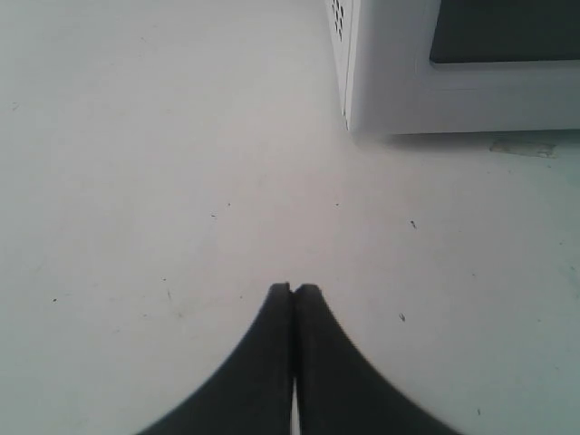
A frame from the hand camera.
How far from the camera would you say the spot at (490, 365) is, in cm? The depth is 23.3 centimetres.
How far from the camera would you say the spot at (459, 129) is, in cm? The depth is 35.2 centimetres.
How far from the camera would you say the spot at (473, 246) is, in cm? The depth is 29.4 centimetres.
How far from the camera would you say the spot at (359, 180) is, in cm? The depth is 34.4 centimetres.
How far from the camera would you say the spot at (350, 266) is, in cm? The depth is 28.1 centimetres.
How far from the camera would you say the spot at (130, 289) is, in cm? The depth is 26.9 centimetres.
